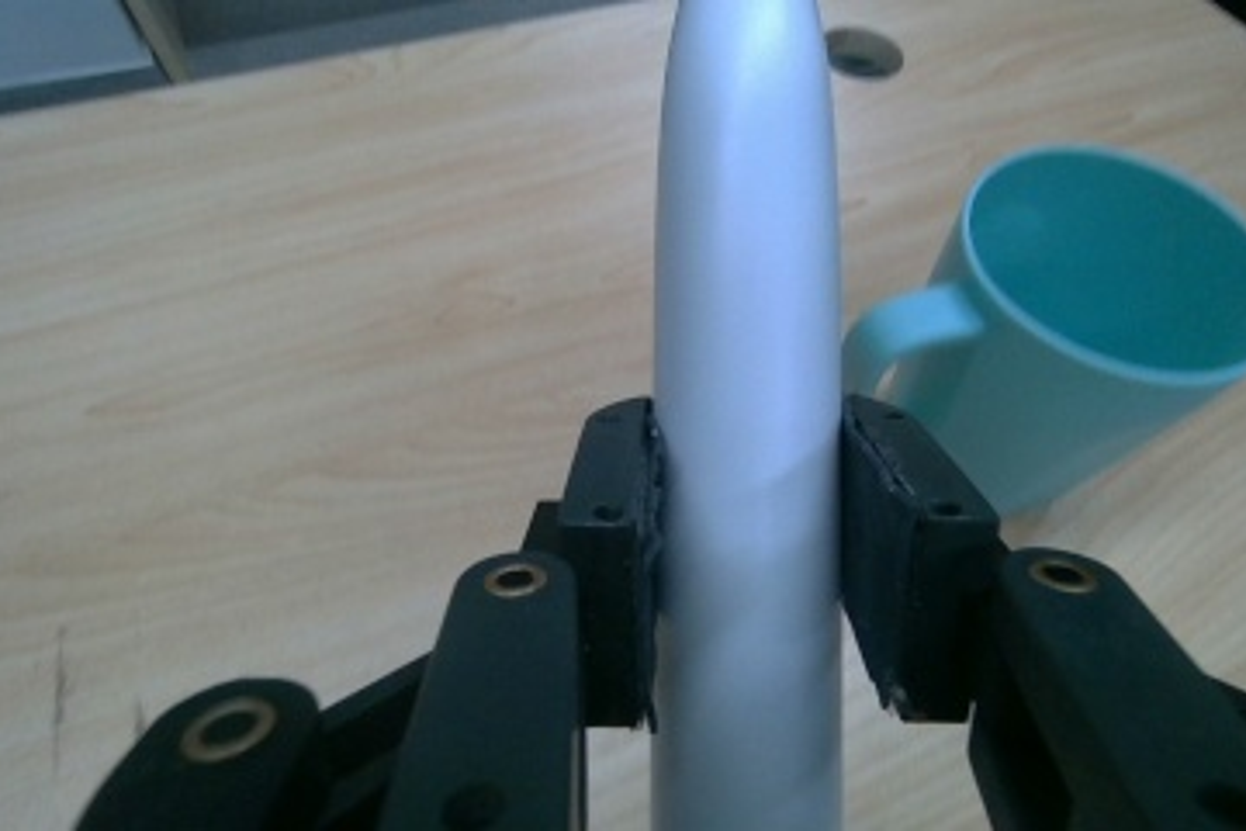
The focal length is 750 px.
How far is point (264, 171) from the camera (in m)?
0.337
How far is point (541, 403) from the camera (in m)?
0.282
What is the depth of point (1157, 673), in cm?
5.8
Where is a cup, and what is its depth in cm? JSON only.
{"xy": [1098, 306], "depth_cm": 25.5}
